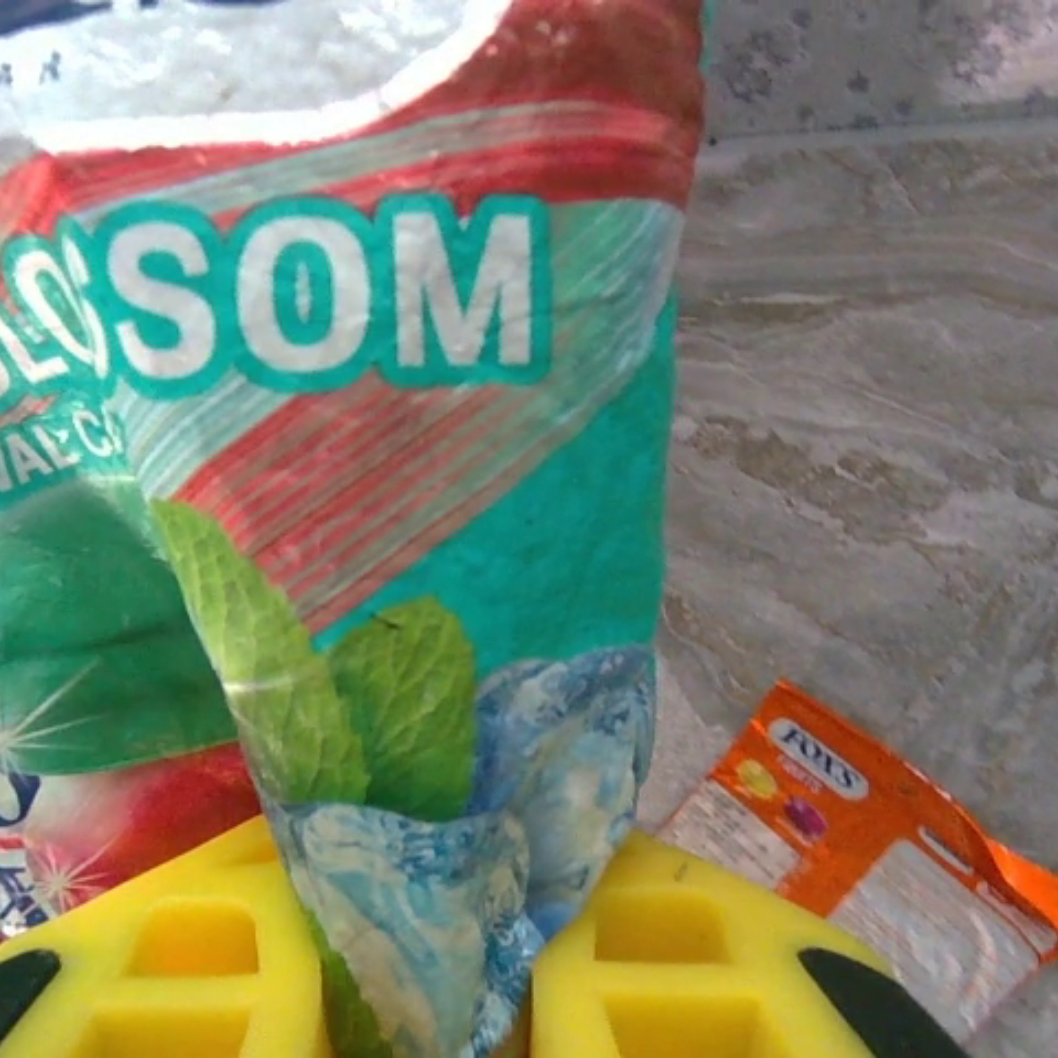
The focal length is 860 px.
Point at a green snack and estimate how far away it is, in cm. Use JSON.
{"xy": [406, 682], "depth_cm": 6.1}
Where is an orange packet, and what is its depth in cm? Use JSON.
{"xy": [807, 810], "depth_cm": 34.8}
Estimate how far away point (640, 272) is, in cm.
6.0
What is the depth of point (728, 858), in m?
0.349
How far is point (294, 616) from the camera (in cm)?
6.0
